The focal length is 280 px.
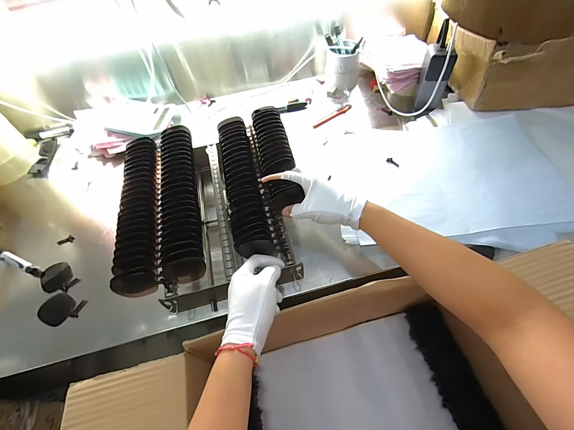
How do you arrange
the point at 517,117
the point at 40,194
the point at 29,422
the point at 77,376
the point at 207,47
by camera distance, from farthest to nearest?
1. the point at 207,47
2. the point at 40,194
3. the point at 517,117
4. the point at 77,376
5. the point at 29,422

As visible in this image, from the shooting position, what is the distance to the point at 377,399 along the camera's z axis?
46.2 centimetres

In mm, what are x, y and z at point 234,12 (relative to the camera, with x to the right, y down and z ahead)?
(-172, -663, 917)

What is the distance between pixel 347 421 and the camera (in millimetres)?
445

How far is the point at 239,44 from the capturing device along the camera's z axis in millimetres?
966

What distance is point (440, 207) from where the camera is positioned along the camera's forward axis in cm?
50.1

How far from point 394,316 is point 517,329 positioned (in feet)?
0.918

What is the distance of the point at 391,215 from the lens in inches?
14.05

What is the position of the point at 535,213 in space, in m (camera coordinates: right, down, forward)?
(0.417, -0.003, 0.471)

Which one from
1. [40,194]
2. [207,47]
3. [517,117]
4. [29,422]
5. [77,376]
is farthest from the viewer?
[207,47]

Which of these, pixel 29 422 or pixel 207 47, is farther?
pixel 207 47

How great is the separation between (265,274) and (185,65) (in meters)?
0.755

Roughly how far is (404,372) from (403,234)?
0.281m

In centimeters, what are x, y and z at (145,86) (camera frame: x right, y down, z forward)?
(-39.2, -35.6, 77.6)

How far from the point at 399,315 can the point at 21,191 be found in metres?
0.869

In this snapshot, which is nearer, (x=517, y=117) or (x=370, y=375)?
(x=370, y=375)

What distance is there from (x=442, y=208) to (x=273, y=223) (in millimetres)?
309

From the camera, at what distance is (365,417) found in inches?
17.63

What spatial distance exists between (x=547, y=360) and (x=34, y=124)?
3.686 ft

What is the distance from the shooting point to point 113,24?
2.643 feet

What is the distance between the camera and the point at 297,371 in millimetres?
478

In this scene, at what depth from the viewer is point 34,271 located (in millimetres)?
499

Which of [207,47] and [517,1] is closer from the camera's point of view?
[517,1]
